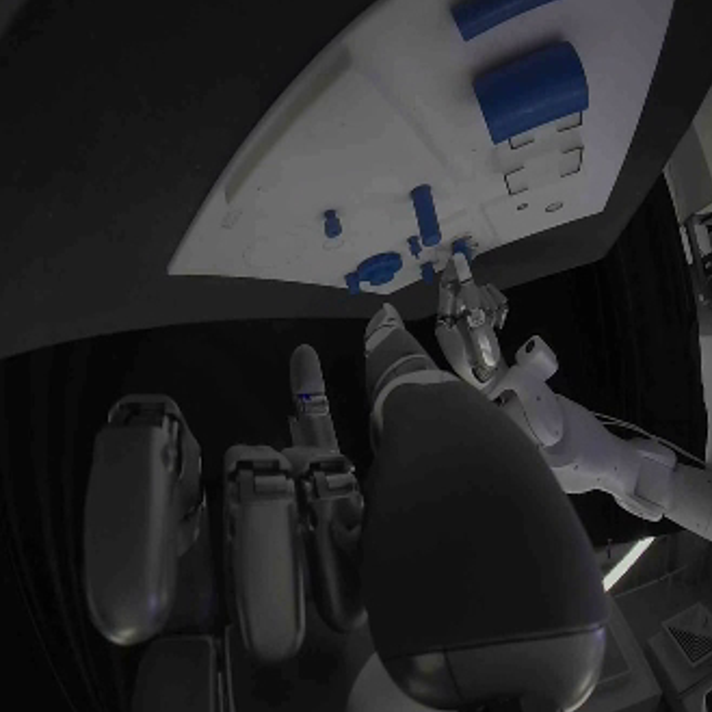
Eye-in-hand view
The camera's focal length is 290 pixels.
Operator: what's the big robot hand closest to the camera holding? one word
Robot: nothing
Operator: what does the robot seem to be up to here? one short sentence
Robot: it seems to be working on blue parts on a white board with its robot hands.
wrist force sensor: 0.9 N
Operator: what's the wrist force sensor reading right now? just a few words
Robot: 0.9 N
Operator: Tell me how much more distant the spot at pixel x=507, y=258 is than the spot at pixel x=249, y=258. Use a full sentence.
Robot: The spot at pixel x=507, y=258 sits deeper in the scene than the spot at pixel x=249, y=258, by 8.6in.
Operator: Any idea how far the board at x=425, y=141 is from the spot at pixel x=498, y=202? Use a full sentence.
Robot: The spot at pixel x=498, y=202 lies at a distance from the board at x=425, y=141 of about 5.9in.
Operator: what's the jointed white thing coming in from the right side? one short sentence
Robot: it's another robot arm with a hand on the end.
